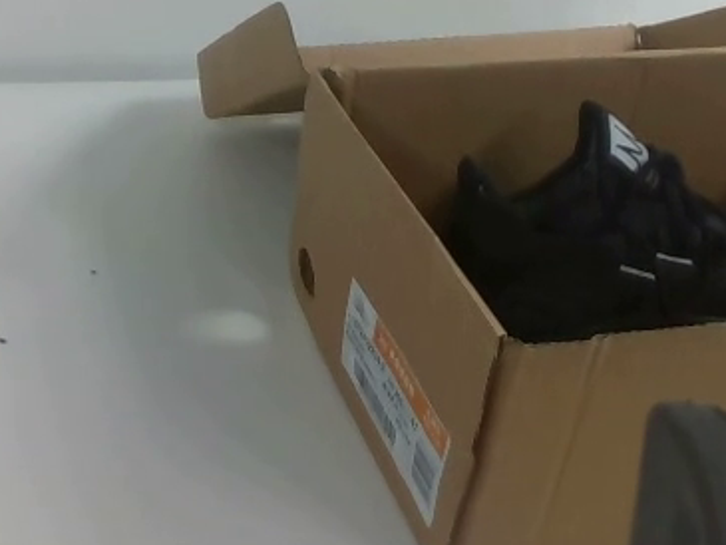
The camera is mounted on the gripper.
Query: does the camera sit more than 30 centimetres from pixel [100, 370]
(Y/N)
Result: Y
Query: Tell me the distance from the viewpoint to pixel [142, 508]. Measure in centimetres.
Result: 49.3 centimetres
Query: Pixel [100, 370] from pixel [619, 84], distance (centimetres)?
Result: 29.8 centimetres
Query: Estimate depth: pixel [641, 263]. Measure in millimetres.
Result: 564 millimetres
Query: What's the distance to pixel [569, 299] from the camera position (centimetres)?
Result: 56.3 centimetres
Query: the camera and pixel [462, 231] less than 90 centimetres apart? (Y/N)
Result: Y
